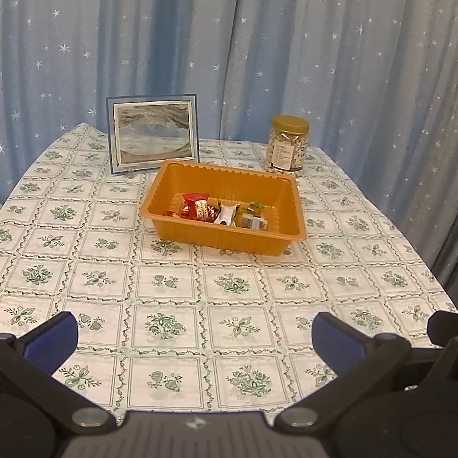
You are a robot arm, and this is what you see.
Query: Is the orange tray at <232, 185> narrow enough for the fingers, given they open to 400 mm?
Result: Yep.
Query: Toward the orange tray at <232, 185>, how far does the gold lid at <285, 123> need to go in each camera direction: left/right, up/down, forward/back? I need it in millimetres.
Result: 140 left, 164 down and 89 back
